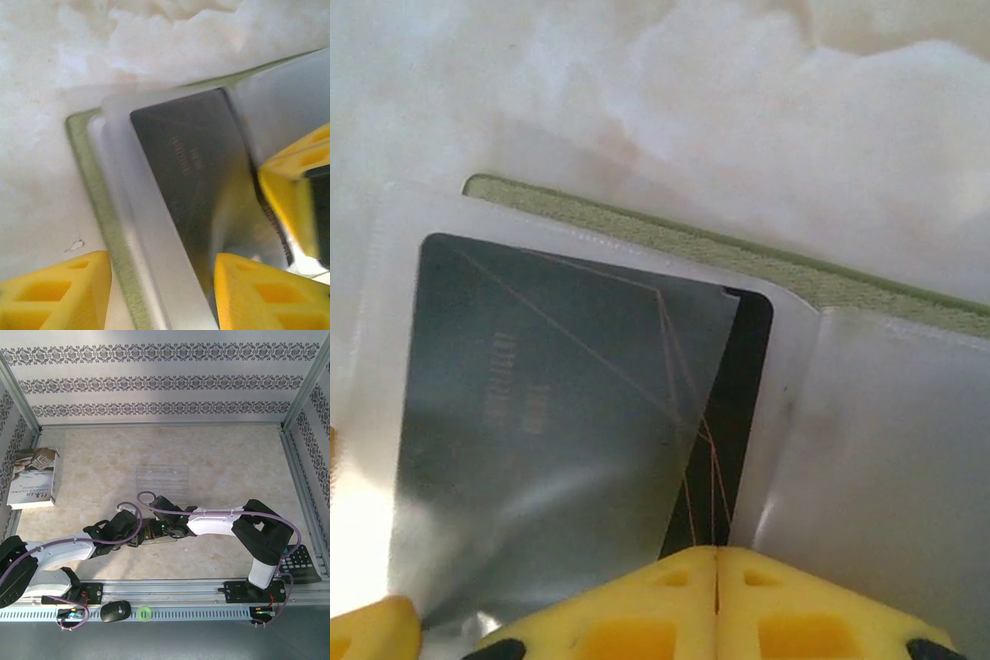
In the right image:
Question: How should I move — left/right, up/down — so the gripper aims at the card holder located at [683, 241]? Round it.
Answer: left: 1 cm, up: 5 cm

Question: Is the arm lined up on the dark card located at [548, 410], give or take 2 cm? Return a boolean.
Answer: false

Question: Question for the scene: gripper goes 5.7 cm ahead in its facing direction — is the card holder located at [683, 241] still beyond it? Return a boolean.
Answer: false

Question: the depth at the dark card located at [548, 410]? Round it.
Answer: 10 cm

